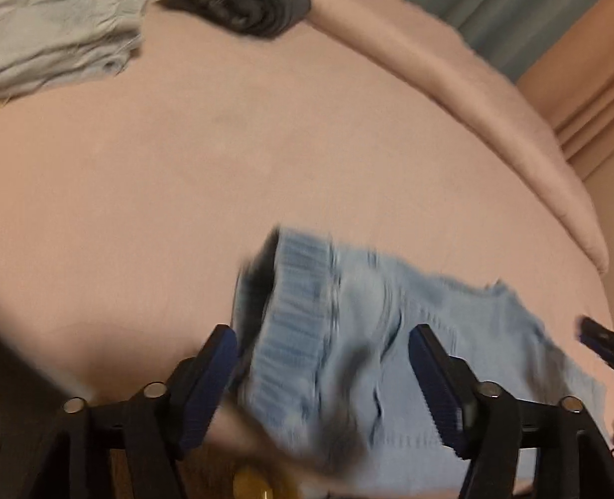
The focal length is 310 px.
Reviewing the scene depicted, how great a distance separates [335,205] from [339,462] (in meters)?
0.20

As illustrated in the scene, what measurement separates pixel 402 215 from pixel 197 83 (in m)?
0.26

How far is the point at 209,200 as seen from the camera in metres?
0.22

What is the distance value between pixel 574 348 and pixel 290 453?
536 millimetres

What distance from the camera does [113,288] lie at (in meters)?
0.16

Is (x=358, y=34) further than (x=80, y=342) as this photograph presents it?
Yes

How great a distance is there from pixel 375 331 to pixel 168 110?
0.25m

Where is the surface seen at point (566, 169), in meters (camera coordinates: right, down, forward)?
(0.936, -0.290, 0.785)

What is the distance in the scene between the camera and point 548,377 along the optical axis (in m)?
0.28

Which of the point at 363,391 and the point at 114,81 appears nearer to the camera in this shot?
the point at 363,391

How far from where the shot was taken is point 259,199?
237 mm

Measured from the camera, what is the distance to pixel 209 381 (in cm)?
8.3

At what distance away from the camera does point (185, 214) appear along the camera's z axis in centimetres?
20.3

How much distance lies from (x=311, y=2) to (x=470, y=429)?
67.3cm

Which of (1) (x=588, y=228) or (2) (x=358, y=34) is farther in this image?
(1) (x=588, y=228)

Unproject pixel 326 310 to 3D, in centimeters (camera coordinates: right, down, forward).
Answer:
(1.0, 3.2, 15.8)

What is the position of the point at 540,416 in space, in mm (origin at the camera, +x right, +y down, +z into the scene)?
(65, 48, 58)

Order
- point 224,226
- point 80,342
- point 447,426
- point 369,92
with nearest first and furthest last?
point 447,426 < point 80,342 < point 224,226 < point 369,92

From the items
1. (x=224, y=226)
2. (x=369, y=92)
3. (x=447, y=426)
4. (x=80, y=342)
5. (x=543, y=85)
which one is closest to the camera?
(x=447, y=426)

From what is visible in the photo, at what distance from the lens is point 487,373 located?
0.24m

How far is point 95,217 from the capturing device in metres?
0.17

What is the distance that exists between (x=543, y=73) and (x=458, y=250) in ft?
4.73

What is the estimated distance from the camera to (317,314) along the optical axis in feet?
0.51
